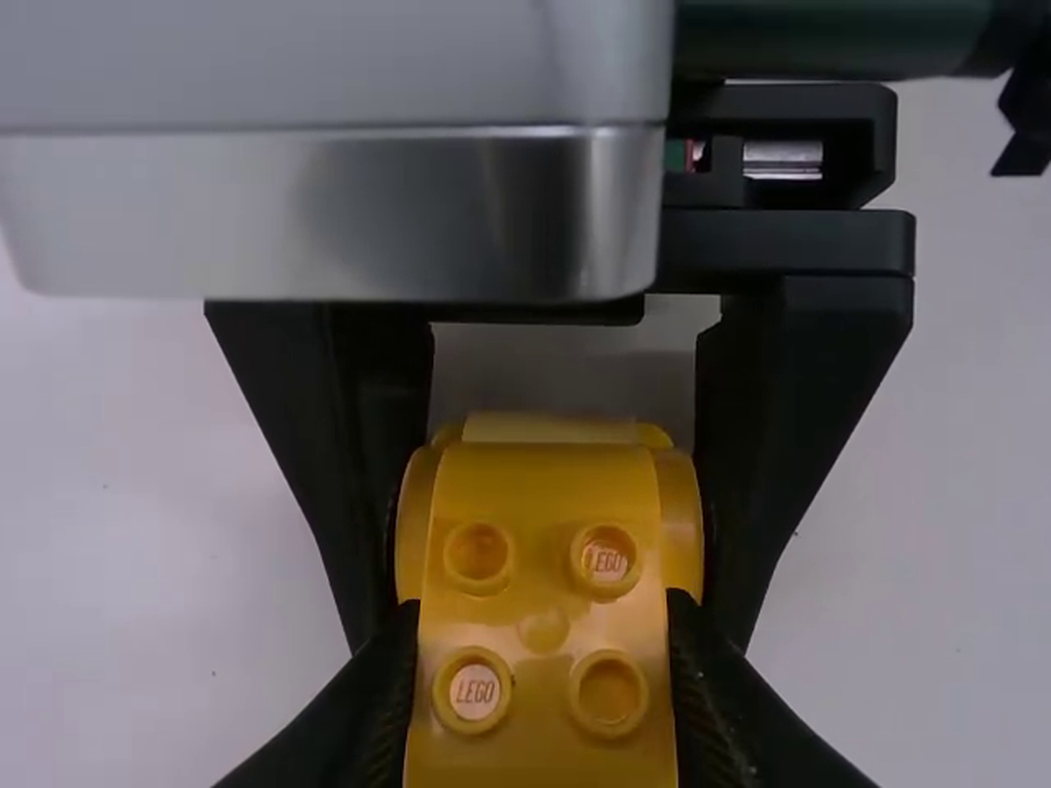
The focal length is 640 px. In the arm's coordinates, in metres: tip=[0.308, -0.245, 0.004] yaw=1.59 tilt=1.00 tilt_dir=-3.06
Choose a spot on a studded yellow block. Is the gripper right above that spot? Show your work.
Studded yellow block: at (542, 616)
Going straight down, the gripper lands at: (542, 632)
Error right in the image ≈ 0.002 m
Error up in the image ≈ 0.000 m
Image right, in the arm's axes = (cos(yaw), sin(yaw)) = (cos(1.59), sin(1.59)) = (-0.019, 1.000)
Image up, in the arm's axes = (-sin(yaw), cos(yaw)) = (-1.000, -0.019)
Move = error right · image right + error up · image up = 0.002 · (-0.019, 1.000) + 0.000 · (-1.000, -0.019) = (0.000, 0.002) m
Goal = tip + move = (0.308, -0.245) + (0.000, 0.002) = (0.308, -0.243) m
Distance to move = √(0.000² + 0.002²) = 0.002 m
Lined up (within 0.02 m)? 0.002 < 0.02, so yes
